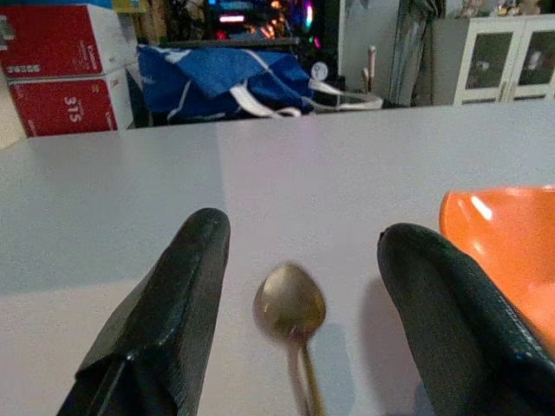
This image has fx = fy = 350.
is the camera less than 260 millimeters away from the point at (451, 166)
Nope

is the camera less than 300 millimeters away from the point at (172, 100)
Nope

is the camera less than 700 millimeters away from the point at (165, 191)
Yep

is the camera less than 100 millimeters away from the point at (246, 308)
Nope

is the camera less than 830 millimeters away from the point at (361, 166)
Yep

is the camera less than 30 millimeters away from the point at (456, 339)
Nope

